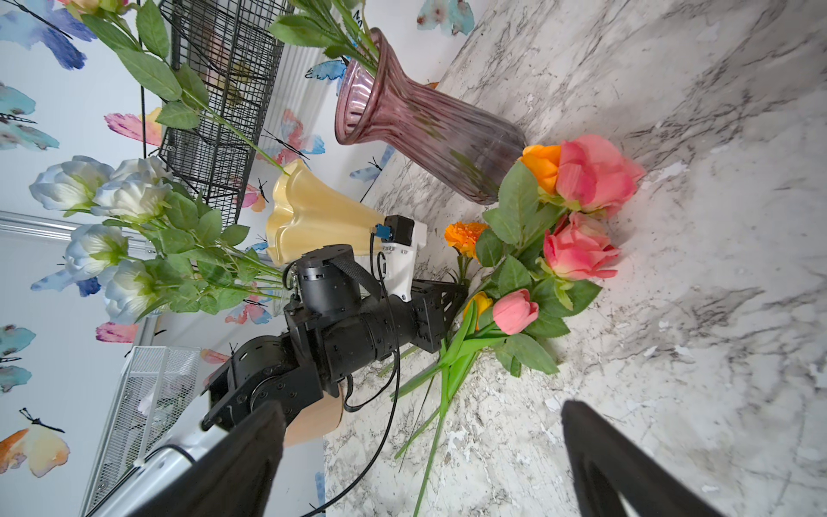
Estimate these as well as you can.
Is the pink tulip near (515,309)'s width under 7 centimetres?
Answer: Yes
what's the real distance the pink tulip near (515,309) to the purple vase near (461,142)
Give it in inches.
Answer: Just about 6.8 inches.
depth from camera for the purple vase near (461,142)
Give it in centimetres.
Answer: I'd estimate 31.5 centimetres.
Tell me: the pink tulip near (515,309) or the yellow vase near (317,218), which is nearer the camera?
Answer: The pink tulip is in front.
